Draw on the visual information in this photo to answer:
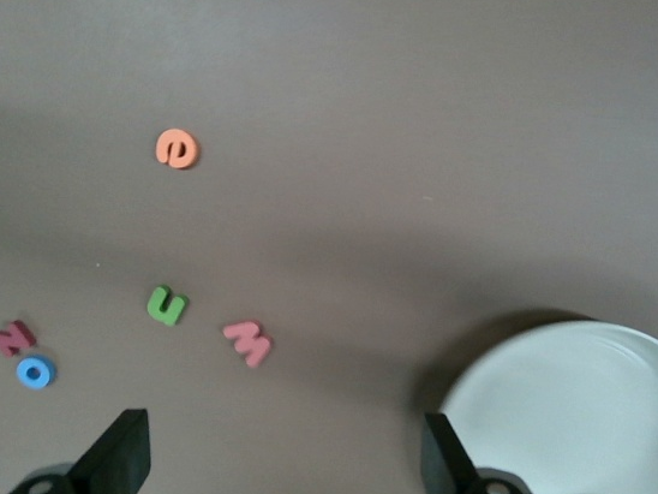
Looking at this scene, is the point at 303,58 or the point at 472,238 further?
the point at 472,238

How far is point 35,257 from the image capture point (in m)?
0.330

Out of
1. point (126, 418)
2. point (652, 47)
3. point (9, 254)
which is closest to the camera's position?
point (126, 418)

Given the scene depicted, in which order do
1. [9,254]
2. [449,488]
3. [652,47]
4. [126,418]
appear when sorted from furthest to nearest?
[9,254] → [652,47] → [126,418] → [449,488]

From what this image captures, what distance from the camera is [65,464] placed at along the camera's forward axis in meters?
0.370

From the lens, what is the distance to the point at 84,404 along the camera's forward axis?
35.7cm

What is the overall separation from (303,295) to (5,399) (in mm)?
252

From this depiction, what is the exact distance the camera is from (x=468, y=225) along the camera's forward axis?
0.324 meters

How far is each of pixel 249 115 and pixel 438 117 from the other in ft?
0.411

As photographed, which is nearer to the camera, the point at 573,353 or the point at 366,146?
the point at 366,146

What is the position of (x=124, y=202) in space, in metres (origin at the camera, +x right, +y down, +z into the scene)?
(-0.143, -0.031, 0.321)

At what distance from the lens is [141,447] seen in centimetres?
14.2

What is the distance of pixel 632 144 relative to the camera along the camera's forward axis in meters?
0.311

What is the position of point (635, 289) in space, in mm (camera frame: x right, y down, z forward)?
(219, 30, 333)

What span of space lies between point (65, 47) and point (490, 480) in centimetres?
33.9

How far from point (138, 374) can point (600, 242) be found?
0.351 m

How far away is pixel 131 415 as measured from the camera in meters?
0.139

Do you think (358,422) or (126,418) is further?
(358,422)

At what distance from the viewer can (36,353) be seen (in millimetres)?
346

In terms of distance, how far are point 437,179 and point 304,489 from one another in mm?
266

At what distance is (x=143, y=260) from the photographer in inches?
13.02

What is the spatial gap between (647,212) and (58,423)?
466 millimetres

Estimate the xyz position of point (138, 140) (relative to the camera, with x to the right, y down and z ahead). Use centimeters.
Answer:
(-12.9, -7.2, 31.2)
